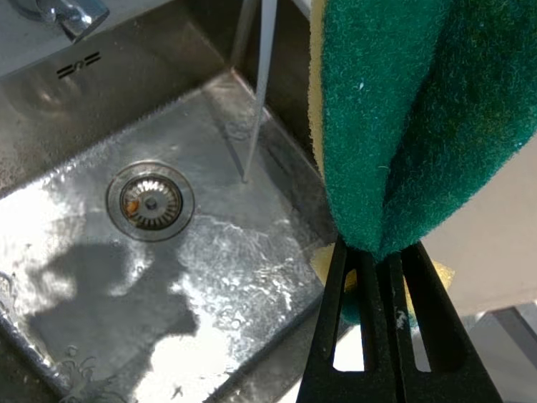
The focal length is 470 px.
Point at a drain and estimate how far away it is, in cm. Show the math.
Location: (149, 195)
Endpoints: (150, 162), (150, 240)
Size in the image = 240 − 162 = 78 px
Physical size ≈ 11.4 cm
Depth = focal length × physical size ÷ size in the image = 470 × 11.4 ÷ 78 = 68.7 cm
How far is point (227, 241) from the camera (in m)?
0.668
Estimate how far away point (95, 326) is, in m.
0.585
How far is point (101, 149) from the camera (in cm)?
63.7
